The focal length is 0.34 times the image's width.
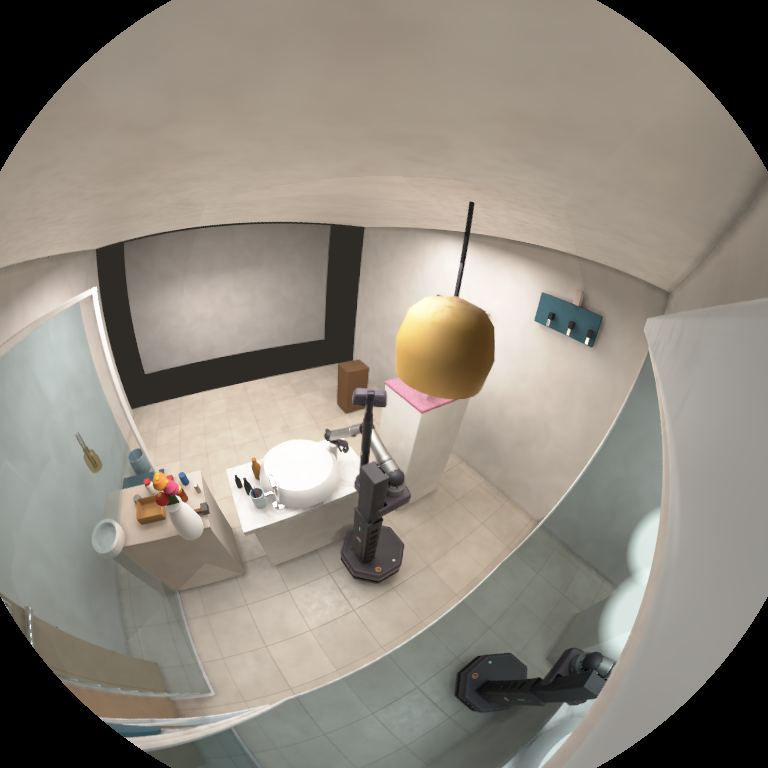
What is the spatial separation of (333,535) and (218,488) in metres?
1.436

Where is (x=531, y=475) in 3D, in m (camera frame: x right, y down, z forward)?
(1.605, 0.996, 2.454)

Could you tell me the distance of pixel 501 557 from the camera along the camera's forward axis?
2.072 meters

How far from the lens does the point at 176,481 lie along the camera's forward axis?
144.4cm

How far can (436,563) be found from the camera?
2.036m

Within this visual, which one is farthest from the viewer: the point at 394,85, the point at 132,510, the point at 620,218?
the point at 132,510

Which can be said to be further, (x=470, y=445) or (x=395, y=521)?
(x=470, y=445)

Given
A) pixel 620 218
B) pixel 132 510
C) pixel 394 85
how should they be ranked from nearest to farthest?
pixel 394 85, pixel 620 218, pixel 132 510

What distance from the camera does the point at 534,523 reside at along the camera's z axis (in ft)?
7.934

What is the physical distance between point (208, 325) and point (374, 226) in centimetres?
382.7

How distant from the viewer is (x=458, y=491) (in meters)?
2.838

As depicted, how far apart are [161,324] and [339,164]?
537.2 centimetres

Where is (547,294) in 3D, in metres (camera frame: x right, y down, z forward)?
(1.424, -0.780, 1.910)

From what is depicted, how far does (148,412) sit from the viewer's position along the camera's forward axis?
3128mm

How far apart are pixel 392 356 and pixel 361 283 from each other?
1466 mm

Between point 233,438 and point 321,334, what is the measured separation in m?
3.803

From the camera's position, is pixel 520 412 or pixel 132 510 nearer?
pixel 132 510

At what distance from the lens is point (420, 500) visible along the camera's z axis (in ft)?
8.841

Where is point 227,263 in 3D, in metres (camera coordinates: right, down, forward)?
(-3.100, -2.387, 4.229)

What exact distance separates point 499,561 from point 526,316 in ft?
7.917

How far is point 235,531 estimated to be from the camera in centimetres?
200.9

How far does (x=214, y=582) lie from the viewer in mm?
1498

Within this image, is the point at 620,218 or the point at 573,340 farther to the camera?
the point at 573,340
